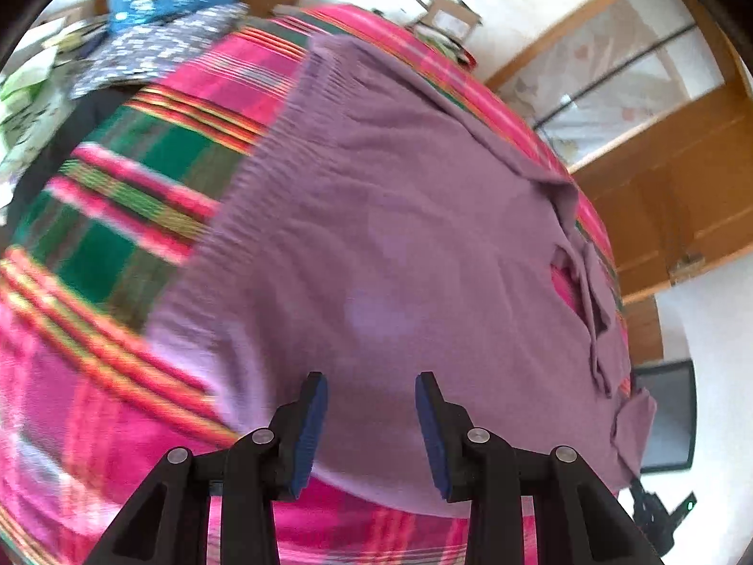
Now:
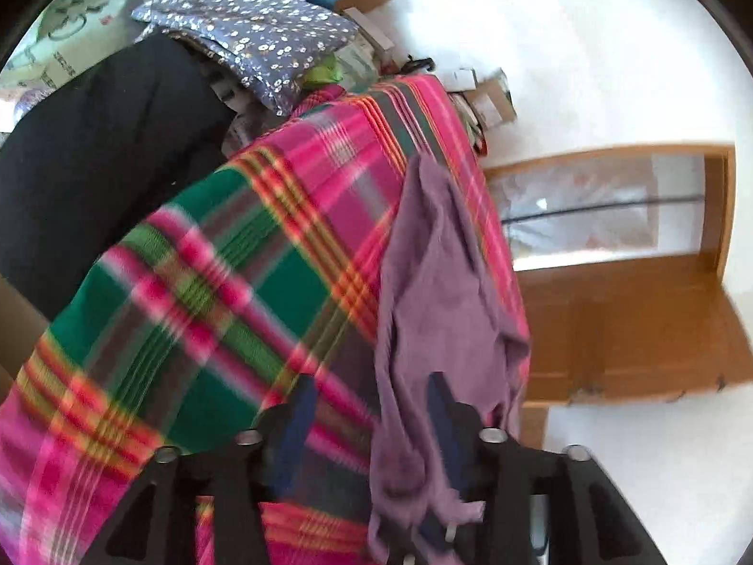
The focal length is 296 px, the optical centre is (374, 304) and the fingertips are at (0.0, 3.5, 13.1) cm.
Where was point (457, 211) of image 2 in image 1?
[379, 61]
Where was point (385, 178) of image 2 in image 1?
[276, 63]
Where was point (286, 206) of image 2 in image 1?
[166, 107]
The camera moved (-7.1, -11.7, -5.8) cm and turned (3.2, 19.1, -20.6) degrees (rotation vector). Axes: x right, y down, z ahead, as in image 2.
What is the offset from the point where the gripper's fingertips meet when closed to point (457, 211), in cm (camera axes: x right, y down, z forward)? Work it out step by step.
Match in image 1: (379, 61)
Lens distortion: too large to triangulate
Depth ≈ 28.2 cm
Right of the camera ≈ 8.4 cm
Down from the camera ≈ -9.4 cm
Offset = (right, down, depth) − fingertips = (8.4, -9.4, 28.2) − (0.0, 3.5, 13.1) = (8.4, -12.9, 15.1) cm
Between the fingers? no
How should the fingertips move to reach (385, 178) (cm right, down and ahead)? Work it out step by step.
Match in image 1: (276, 63)
Lens distortion: too large to triangulate
Depth ≈ 22.2 cm
Right of the camera ≈ 0.9 cm
Down from the camera ≈ -10.2 cm
Offset = (right, down, depth) − fingertips = (0.9, -10.2, 22.2) − (0.0, 3.5, 13.1) = (0.9, -13.7, 9.1) cm
Between the fingers? no
